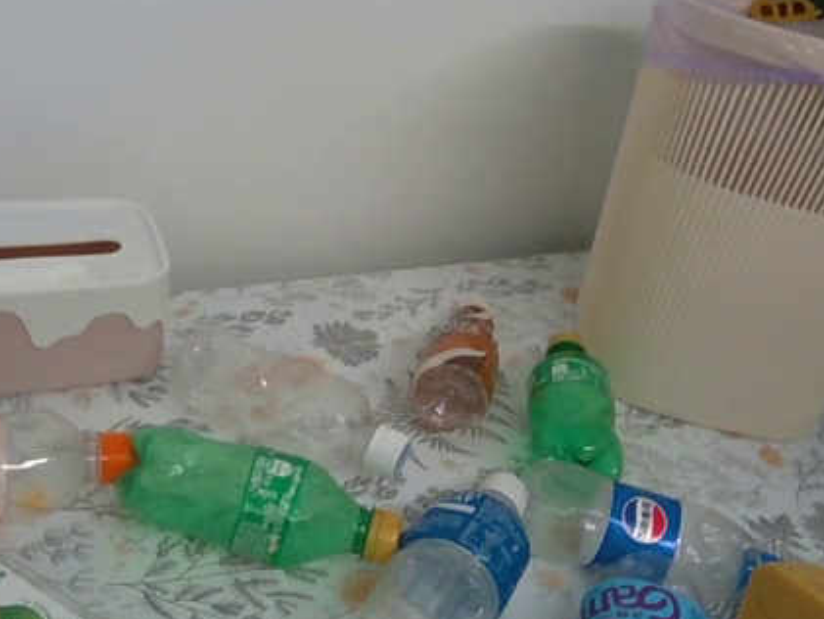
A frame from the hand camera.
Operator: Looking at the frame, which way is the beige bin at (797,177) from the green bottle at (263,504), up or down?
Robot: Up.
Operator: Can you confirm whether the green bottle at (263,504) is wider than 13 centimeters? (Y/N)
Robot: N.
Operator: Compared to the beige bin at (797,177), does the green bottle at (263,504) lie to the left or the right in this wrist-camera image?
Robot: Left.
